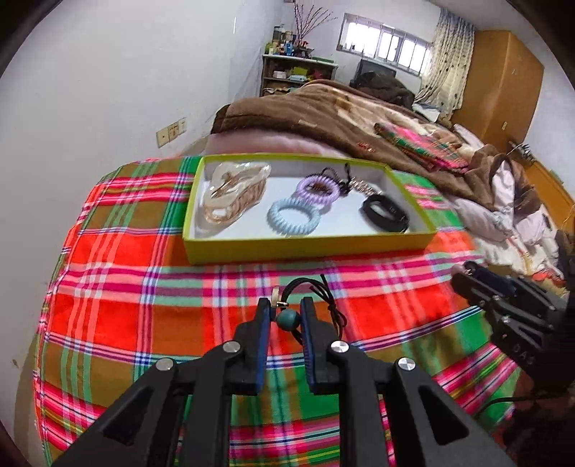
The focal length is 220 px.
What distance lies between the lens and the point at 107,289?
0.152 m

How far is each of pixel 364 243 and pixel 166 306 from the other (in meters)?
0.188

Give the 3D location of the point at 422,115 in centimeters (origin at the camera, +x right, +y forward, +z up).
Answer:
(147.3, 171.3, 140.7)

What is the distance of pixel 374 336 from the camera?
0.164m

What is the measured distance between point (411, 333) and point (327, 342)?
0.138 m

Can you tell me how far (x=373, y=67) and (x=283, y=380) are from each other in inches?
106.42

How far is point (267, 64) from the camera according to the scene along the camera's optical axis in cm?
166.2

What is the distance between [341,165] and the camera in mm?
305

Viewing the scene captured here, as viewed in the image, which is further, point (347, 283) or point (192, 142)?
point (192, 142)

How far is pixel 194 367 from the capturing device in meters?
0.067

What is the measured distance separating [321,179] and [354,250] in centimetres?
10.9

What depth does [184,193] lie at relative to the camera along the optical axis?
25.6 cm

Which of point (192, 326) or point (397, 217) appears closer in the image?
point (192, 326)

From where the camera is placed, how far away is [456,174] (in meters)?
0.617

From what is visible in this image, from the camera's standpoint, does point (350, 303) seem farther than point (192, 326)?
Yes

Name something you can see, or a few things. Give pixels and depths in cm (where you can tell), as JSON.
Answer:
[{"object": "teal bead", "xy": [288, 318], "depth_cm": 11.2}, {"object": "woven red-green plaid cloth", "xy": [144, 316], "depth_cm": 14.8}, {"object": "matt yellow-green cardboard box", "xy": [309, 248], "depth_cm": 19.8}, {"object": "smooth matt black band", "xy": [386, 214]}, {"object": "black cord", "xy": [325, 298]}]

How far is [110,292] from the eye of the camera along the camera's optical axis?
151 mm

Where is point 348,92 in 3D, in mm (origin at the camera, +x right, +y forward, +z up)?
(498, 1348, 1199)
